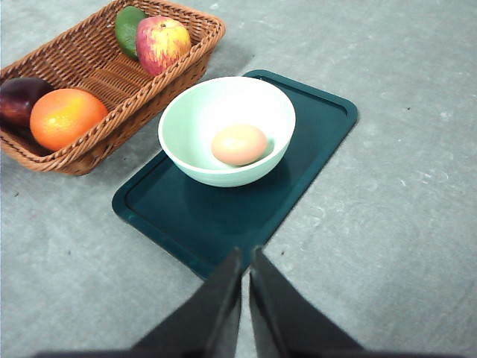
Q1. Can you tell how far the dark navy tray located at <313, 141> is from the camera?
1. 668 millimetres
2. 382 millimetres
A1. 2

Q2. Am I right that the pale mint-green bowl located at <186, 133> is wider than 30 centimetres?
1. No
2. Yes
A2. 1

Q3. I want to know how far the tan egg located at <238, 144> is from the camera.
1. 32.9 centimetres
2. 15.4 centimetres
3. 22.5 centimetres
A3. 1

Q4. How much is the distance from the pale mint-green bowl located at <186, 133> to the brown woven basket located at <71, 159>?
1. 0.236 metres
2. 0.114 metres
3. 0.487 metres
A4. 2

